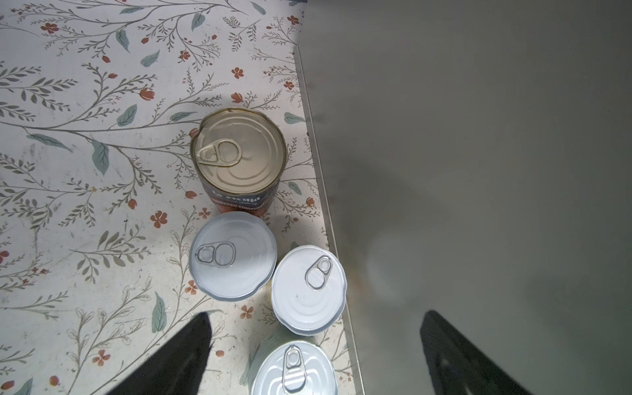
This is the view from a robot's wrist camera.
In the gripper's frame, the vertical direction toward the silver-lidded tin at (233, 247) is down.
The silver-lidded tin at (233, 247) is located 5.1 inches from the end effector's fingertips.
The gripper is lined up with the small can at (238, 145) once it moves 2.4 inches to the left and 1.7 inches up.
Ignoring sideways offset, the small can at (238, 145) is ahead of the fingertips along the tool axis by 4.6 inches.
